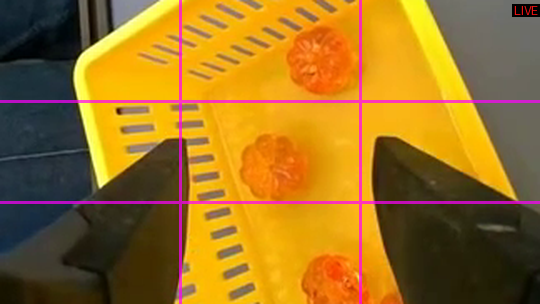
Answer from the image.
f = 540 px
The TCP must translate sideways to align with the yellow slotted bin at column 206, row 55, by 2 cm to the left.
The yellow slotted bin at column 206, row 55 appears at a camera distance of 20 cm.
